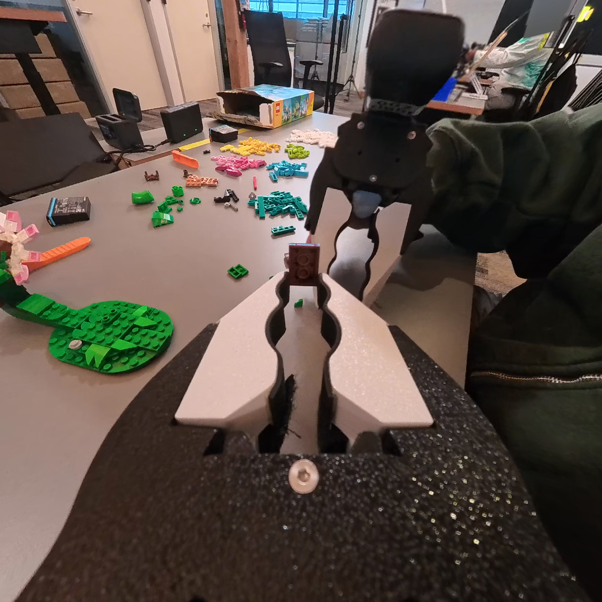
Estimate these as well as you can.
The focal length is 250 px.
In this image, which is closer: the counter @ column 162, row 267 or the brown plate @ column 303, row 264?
the brown plate

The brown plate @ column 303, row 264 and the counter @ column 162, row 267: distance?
around 20.9 cm

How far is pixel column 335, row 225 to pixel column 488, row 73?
around 331.2 cm

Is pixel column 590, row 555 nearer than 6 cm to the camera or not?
no

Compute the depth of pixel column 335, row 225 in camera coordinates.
around 21.2 cm

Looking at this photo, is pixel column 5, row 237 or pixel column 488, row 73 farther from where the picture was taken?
pixel column 488, row 73

